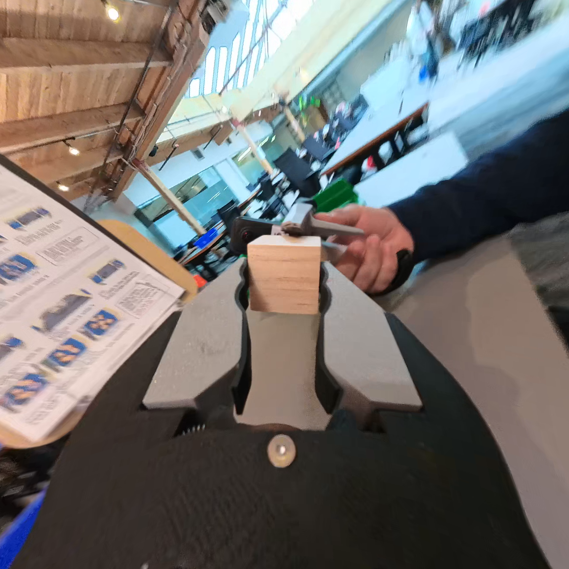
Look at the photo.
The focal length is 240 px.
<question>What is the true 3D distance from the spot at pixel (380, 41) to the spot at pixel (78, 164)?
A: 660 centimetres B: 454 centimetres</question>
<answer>A</answer>
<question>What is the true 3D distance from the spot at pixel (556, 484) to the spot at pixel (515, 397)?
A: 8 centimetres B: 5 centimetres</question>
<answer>B</answer>
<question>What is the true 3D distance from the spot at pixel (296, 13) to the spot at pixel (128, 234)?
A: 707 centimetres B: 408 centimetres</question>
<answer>A</answer>
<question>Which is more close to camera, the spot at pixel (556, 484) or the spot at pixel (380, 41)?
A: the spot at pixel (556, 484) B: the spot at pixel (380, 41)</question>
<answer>A</answer>
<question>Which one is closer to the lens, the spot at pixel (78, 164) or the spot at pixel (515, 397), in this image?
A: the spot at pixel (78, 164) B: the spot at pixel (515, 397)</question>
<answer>B</answer>
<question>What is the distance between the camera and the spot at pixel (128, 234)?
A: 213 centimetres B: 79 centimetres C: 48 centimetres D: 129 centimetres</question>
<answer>C</answer>
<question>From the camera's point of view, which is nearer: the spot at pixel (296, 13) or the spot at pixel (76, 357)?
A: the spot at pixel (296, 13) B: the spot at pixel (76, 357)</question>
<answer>B</answer>
